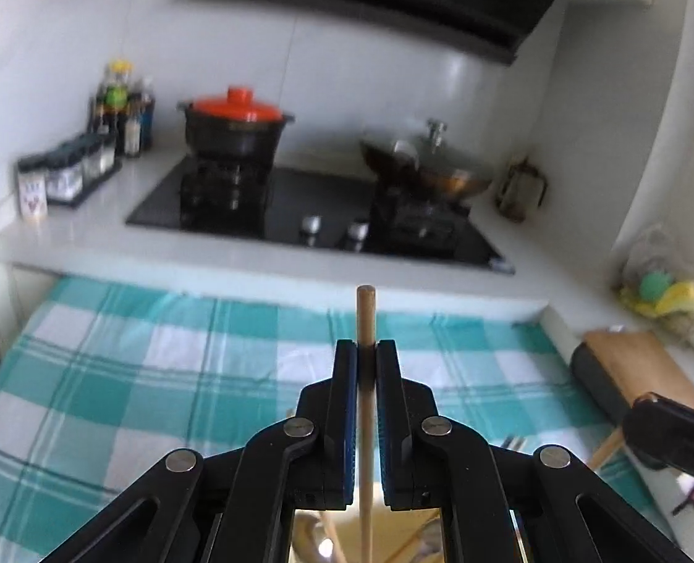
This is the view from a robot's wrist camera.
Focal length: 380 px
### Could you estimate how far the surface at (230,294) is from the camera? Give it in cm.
About 55.5cm.

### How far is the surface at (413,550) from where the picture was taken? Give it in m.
About 0.235m.

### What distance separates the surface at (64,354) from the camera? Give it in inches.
About 15.2in.

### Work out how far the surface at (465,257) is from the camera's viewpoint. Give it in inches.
About 29.0in.

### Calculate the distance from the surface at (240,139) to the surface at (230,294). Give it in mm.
About 303mm.

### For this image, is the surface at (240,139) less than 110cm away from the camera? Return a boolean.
True

